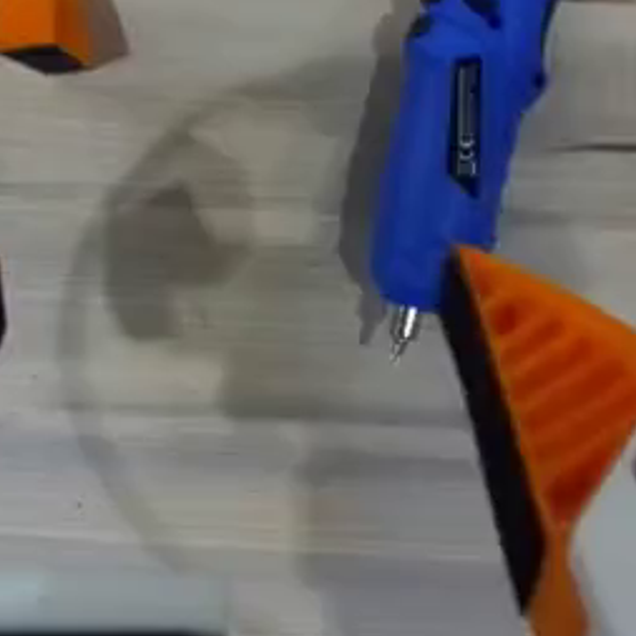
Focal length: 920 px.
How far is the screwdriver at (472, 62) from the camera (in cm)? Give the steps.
True size ≈ 5.4 cm
Edges: (402, 49), (543, 77)
Size in pixels = √((543 - 402)² + (77 - 49)²) = 144 px
Distance = focal length × true size / size in pixels = 920 × 5.4 / 144 = 34.5 cm
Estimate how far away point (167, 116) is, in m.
0.381
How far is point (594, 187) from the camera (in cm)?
38.1
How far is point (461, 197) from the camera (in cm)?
33.8
